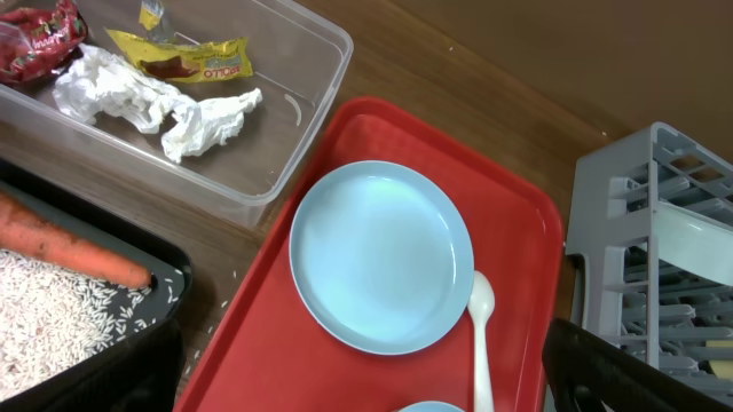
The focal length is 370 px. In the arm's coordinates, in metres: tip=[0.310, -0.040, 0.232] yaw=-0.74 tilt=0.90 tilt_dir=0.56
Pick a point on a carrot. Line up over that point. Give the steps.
Carrot: at (31, 236)
Spot straight below the gripper: (270, 353)
Offset right in the picture ≈ -0.177 m
Offset up in the picture ≈ 0.072 m
Picture right, in the arm's axes = (cos(yaw), sin(yaw)) = (cos(-0.74), sin(-0.74)) = (0.738, -0.674)
Picture up, in the arm's axes = (-sin(yaw), cos(yaw)) = (0.674, 0.738)
Move = offset right × picture right + offset up × picture up = -0.177 × (0.738, -0.674) + 0.072 × (0.674, 0.738) = (-0.082, 0.172) m
Goal = tip + move = (0.310, -0.040) + (-0.082, 0.172) = (0.228, 0.132) m
Distance to move = √((-0.082)² + 0.172²) = 0.191 m
Already lined up (within 0.02 m)? 0.191 ≥ 0.02, so no
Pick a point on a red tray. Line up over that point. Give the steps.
Red tray: at (278, 366)
Spot straight below the gripper: (270, 353)
Offset right in the picture ≈ 0.008 m
Offset up in the picture ≈ -0.010 m
Picture right, in the arm's axes = (cos(yaw), sin(yaw)) = (cos(-0.74), sin(-0.74)) = (0.738, -0.674)
Picture up, in the arm's axes = (-sin(yaw), cos(yaw)) = (0.674, 0.738)
Move = offset right × picture right + offset up × picture up = 0.008 × (0.738, -0.674) + (-0.010) × (0.674, 0.738) = (-0.001, -0.013) m
Goal = tip + move = (0.310, -0.040) + (-0.001, -0.013) = (0.309, -0.053) m
Distance to move = √((-0.001)² + (-0.013)²) = 0.013 m
Already lined up (within 0.02 m)? 0.013 < 0.02, so yes
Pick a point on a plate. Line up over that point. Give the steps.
Plate: at (383, 252)
Spot straight below the gripper: (270, 353)
Offset right in the picture ≈ 0.098 m
Offset up in the picture ≈ 0.096 m
Picture right, in the arm's axes = (cos(yaw), sin(yaw)) = (cos(-0.74), sin(-0.74)) = (0.738, -0.674)
Picture up, in the arm's axes = (-sin(yaw), cos(yaw)) = (0.674, 0.738)
Move = offset right × picture right + offset up × picture up = 0.098 × (0.738, -0.674) + 0.096 × (0.674, 0.738) = (0.137, 0.005) m
Goal = tip + move = (0.310, -0.040) + (0.137, 0.005) = (0.447, -0.035) m
Distance to move = √(0.137² + 0.005²) = 0.137 m
Already lined up (within 0.02 m)? 0.137 ≥ 0.02, so no
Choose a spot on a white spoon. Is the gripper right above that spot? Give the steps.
White spoon: at (482, 302)
Spot straight below the gripper: (270, 353)
Offset right in the picture ≈ 0.203 m
Offset up in the picture ≈ 0.052 m
Picture right, in the arm's axes = (cos(yaw), sin(yaw)) = (cos(-0.74), sin(-0.74)) = (0.738, -0.674)
Picture up, in the arm's axes = (-sin(yaw), cos(yaw)) = (0.674, 0.738)
Move = offset right × picture right + offset up × picture up = 0.203 × (0.738, -0.674) + 0.052 × (0.674, 0.738) = (0.185, -0.098) m
Goal = tip + move = (0.310, -0.040) + (0.185, -0.098) = (0.495, -0.138) m
Distance to move = √(0.185² + (-0.098)²) = 0.209 m
Lined up (within 0.02 m)? 0.209 ≥ 0.02, so no
